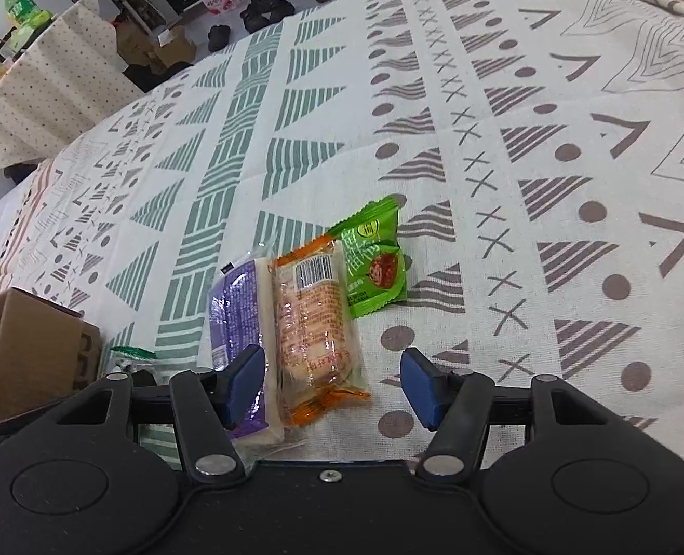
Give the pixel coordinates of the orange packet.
x=314, y=323

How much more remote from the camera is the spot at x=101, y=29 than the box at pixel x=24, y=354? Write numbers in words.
fifty-two centimetres

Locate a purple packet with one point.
x=237, y=312

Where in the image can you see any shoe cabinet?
can't see any shoe cabinet

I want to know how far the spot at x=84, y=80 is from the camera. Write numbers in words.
seventy-two centimetres

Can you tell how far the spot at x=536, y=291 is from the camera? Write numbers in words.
eighteen centimetres

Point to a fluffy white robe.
fluffy white robe not visible

